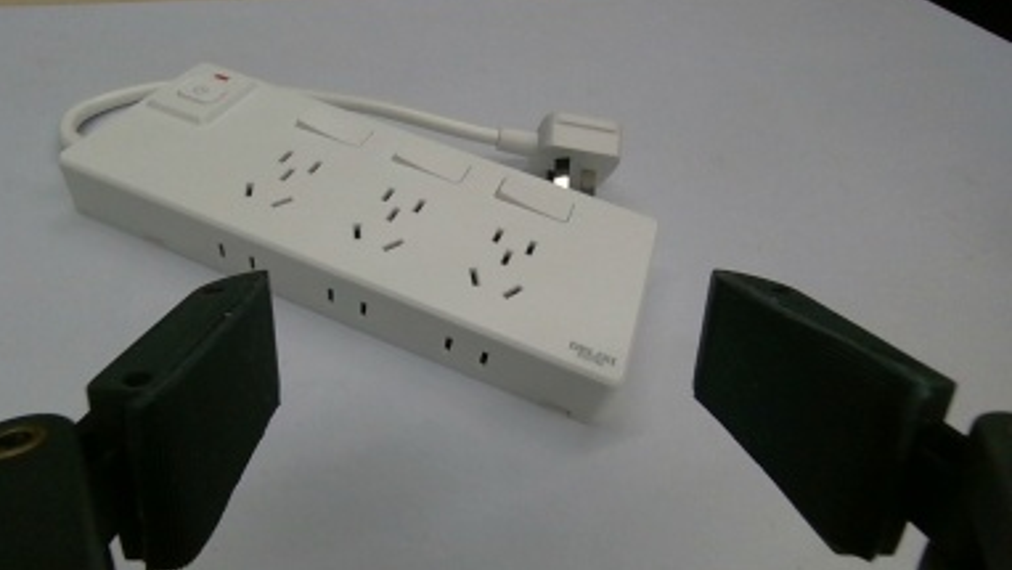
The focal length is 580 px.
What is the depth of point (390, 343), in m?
0.199
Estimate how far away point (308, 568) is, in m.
0.151
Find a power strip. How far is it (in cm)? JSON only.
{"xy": [467, 261], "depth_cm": 19.6}
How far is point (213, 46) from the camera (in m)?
0.313
